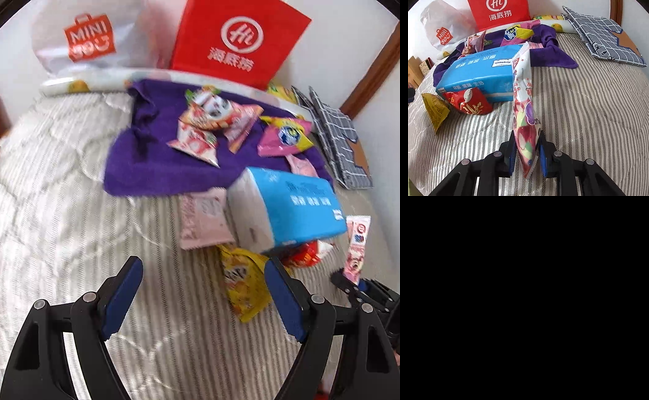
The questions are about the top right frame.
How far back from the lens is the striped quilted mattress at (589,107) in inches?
5.5 inches.
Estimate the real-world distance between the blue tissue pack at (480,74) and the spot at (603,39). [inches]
13.3 inches.
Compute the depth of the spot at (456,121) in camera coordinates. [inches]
6.0 inches.
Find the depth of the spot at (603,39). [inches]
9.0 inches.
